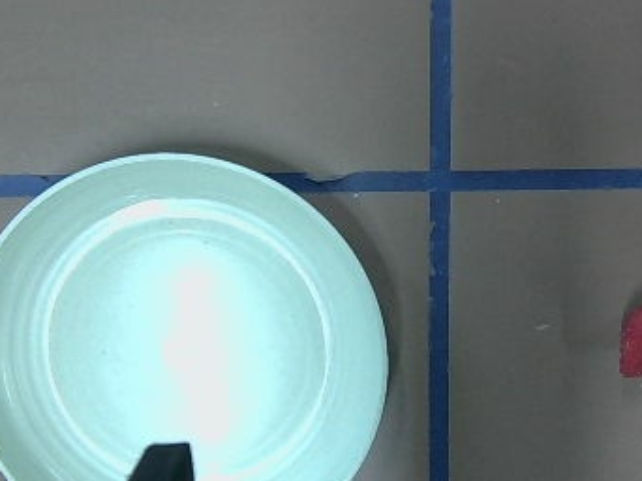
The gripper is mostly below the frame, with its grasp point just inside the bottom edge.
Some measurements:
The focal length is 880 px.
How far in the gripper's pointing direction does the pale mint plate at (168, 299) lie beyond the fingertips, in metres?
The pale mint plate at (168, 299): 0.26m.
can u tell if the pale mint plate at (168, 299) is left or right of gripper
For the pale mint plate at (168, 299), it's left.
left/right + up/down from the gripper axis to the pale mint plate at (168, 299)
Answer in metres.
It's 0.13m left and 0.04m down in the gripper's frame.
